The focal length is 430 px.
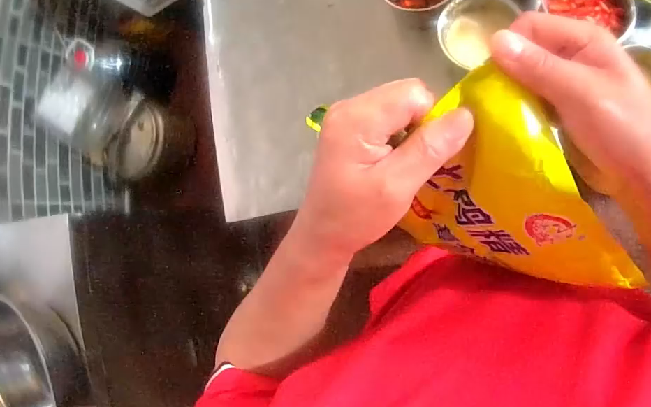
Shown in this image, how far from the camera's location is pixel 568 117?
0.639ft

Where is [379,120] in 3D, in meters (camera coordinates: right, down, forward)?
(0.029, -0.044, 0.228)

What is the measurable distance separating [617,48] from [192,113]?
1.775 meters

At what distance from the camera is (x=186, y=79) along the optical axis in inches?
71.43

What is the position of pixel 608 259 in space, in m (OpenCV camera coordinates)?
(0.181, 0.037, 0.232)

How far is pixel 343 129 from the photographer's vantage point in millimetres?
235

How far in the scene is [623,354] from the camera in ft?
0.734

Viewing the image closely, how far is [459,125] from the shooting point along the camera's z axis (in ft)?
0.727

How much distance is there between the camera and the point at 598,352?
232mm

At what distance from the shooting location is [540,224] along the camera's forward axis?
234 millimetres

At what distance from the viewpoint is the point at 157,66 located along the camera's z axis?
5.491 feet

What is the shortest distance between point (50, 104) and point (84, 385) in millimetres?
1141

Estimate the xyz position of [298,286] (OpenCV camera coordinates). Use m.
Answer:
(-0.019, 0.059, 0.302)

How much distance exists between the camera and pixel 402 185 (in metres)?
0.232

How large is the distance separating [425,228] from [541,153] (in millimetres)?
136
